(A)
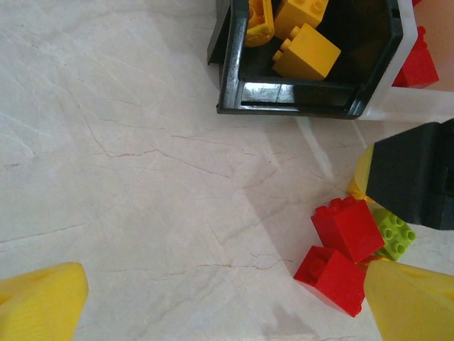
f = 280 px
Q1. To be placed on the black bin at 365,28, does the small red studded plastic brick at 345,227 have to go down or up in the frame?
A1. Up.

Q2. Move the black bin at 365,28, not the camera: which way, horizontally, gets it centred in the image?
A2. Left.

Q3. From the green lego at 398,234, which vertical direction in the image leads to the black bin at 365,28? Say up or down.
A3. Up.

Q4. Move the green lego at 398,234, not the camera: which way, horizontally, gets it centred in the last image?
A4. Left.

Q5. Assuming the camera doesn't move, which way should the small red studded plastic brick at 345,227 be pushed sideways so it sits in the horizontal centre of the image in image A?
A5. Left.

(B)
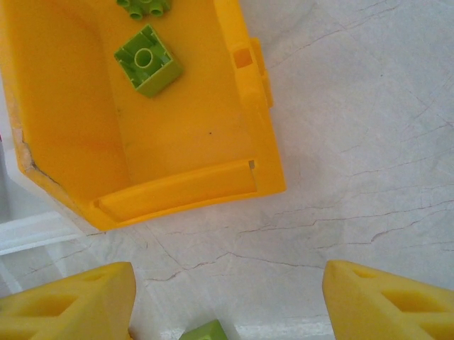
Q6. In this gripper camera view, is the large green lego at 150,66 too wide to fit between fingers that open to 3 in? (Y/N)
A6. N.

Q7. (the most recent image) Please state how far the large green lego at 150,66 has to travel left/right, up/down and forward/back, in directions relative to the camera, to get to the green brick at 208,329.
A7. 1.5 in to the right / 6.7 in down / 0.2 in forward.

